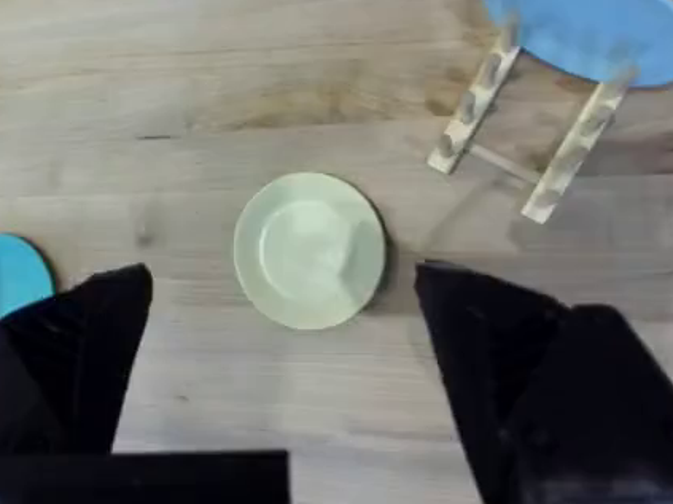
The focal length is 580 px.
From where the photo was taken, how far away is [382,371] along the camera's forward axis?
425 mm

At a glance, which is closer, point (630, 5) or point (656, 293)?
point (630, 5)

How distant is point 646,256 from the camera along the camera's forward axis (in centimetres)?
38.3

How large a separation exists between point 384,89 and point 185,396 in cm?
28.3

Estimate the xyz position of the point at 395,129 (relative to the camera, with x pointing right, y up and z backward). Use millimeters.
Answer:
(41, 87, -414)

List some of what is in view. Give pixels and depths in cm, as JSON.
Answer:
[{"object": "pale plate", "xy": [309, 250], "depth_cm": 42.7}, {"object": "rack", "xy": [466, 112], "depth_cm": 38.1}]

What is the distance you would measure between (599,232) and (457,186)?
92 mm

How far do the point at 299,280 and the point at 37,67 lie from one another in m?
0.300

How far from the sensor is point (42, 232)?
1.596 feet

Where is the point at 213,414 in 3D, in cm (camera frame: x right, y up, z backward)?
(-9.7, -12.8, -45.7)

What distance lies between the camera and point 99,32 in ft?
1.525

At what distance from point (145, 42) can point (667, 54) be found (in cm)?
36.0

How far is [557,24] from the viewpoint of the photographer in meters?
0.340

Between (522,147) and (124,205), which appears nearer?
(522,147)

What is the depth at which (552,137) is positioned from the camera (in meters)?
0.392

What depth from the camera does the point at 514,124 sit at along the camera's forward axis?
15.61 inches

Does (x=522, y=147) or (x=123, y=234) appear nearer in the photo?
(x=522, y=147)

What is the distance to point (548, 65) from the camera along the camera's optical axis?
1.279 feet
